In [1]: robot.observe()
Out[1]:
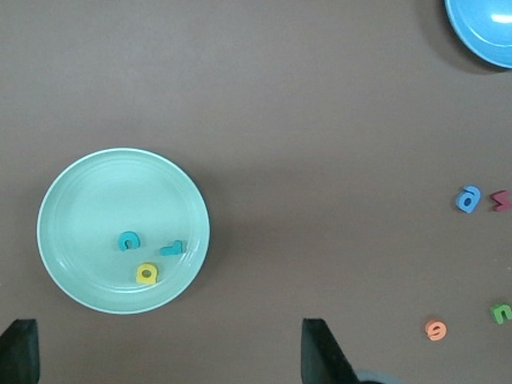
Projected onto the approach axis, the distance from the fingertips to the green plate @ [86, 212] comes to 0.37 m.
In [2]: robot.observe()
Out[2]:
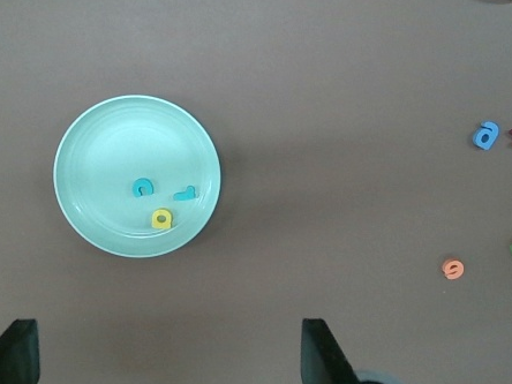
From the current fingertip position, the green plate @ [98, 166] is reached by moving 0.11 m to the left, 0.02 m up and 0.39 m forward.
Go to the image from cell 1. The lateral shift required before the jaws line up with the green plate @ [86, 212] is 0.12 m to the left.
